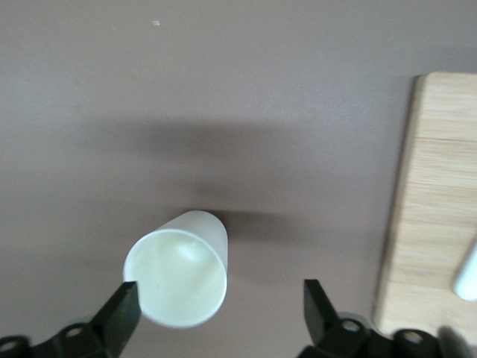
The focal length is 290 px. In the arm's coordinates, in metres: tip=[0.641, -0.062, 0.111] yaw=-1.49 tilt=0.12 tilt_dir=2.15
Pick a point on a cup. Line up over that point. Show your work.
Cup: pixel (179, 280)
Going straight down, the gripper lands at: (239, 222)
Error right in the picture ≈ -0.053 m
Error up in the picture ≈ -0.045 m
Picture right, in the arm's axes = (cos(yaw), sin(yaw)) = (cos(-1.49), sin(-1.49)) = (0.081, -0.997)
Picture up, in the arm's axes = (-sin(yaw), cos(yaw)) = (0.997, 0.081)
Move = error right × picture right + error up × picture up = -0.053 × (0.081, -0.997) + (-0.045) × (0.997, 0.081) = (-0.049, 0.049) m
Target = tip + move = (0.641, -0.062) + (-0.049, 0.049) = (0.592, -0.013) m
Length of the move = √((-0.049)² + 0.049²) = 0.069 m
Lined up already (within 0.02 m)? 0.069 ≥ 0.02, so no
